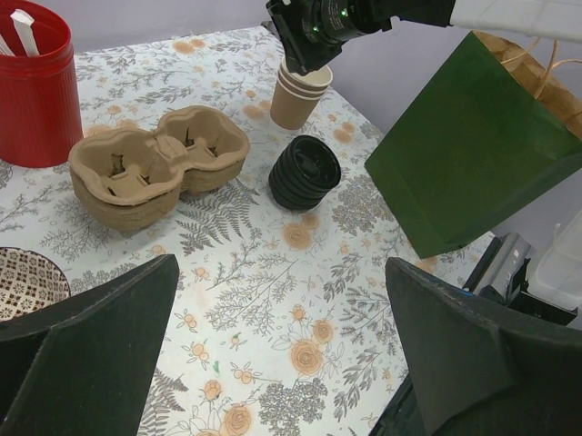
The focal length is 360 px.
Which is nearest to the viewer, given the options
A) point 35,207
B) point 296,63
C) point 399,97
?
point 35,207

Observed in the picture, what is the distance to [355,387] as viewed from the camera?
1.393 ft

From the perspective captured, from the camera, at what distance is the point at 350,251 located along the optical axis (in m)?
0.545

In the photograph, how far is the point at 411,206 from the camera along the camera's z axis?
59.0 cm

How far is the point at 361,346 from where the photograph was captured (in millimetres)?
459

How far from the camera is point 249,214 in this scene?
51.7 cm

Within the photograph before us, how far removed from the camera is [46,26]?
0.386m

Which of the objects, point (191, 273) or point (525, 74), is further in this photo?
point (525, 74)

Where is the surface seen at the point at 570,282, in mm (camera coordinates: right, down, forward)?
(323, 69, 397)

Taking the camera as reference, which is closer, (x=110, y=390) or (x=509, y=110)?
(x=110, y=390)

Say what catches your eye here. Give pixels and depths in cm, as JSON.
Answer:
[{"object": "patterned bowl", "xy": [27, 277], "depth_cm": 33.7}, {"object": "moulded pulp two-cup carrier", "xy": [159, 167], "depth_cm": 42.0}]

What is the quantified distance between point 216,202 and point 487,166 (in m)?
0.371

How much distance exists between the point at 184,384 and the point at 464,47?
543 millimetres

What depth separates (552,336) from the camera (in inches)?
2.66

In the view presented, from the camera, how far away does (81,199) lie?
37.9cm

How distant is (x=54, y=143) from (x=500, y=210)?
0.588 meters

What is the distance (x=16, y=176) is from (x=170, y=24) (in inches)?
17.14

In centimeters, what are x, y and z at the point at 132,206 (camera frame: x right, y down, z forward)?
(-15.7, -1.5, 36.8)
